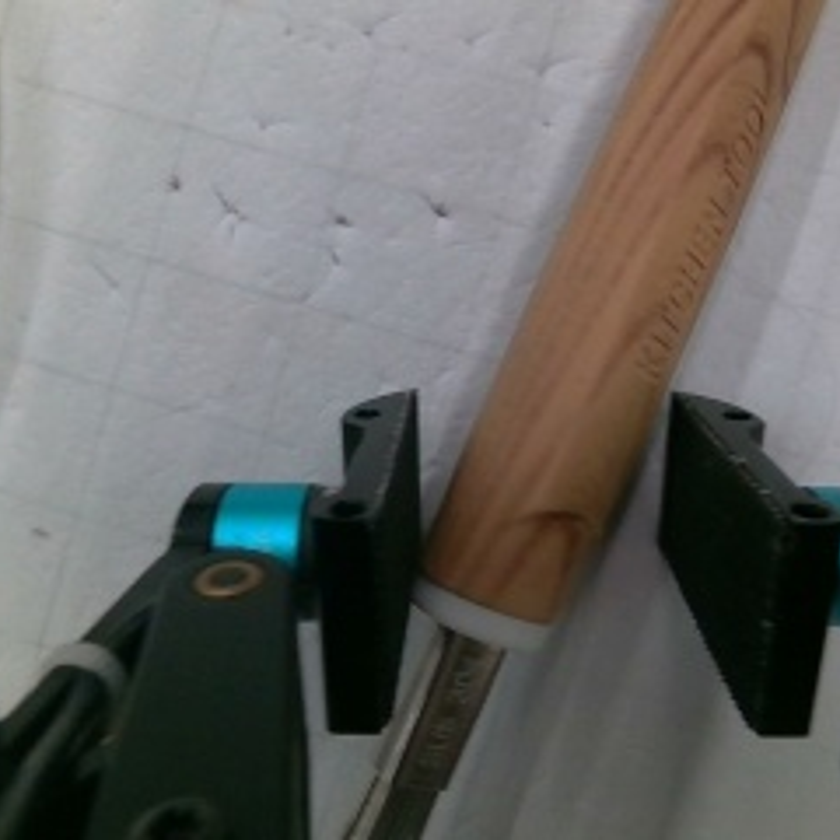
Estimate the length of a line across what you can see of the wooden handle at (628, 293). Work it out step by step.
True span: about 1.8 cm
Endpoints: (552, 260), (690, 321)
Span in pixels = sqrt((690 - 552)^2 + (321 - 260)^2) = 151 px
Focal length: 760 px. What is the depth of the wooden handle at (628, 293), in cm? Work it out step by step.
Depth = focal length * true span / span in pixels = 760 * 1.8 / 151 = 9.1 cm
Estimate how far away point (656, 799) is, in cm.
10.9
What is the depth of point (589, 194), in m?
0.094
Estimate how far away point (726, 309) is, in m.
0.108
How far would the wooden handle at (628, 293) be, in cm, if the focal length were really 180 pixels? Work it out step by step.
Depth = focal length * true span / span in pixels = 180 * 1.8 / 151 = 2.1 cm
